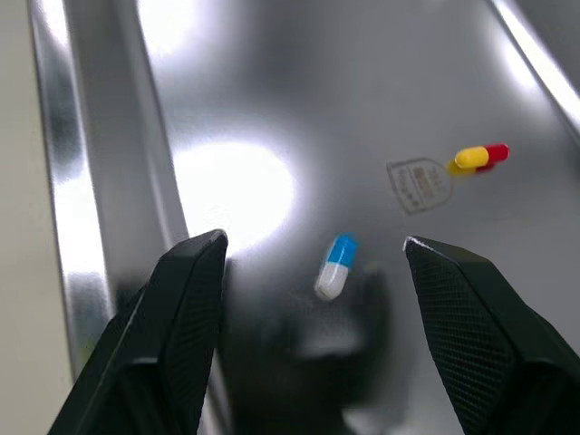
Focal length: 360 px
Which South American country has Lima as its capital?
Peru
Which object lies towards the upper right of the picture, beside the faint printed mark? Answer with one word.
Capsule
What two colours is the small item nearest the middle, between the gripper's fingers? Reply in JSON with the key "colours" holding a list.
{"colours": ["blue", "white"]}
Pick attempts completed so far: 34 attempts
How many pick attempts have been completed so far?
So far, 34 pick attempts have been completed.
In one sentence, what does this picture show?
Two black gripper fingers are held over a shiny metal surface with a couple of small two-coloured capsules lying on it.
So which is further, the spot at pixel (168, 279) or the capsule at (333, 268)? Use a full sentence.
For the spot at pixel (168, 279) versus the capsule at (333, 268), the deeper object is the capsule at (333, 268).
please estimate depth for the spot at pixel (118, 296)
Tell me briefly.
The depth of the spot at pixel (118, 296) is 0.089 m.
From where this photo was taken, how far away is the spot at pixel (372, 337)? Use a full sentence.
Looking through the camera, the spot at pixel (372, 337) is about 0.109 m away.
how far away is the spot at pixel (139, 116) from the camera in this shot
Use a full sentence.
The spot at pixel (139, 116) lies at roughly 0.126 m from the camera.
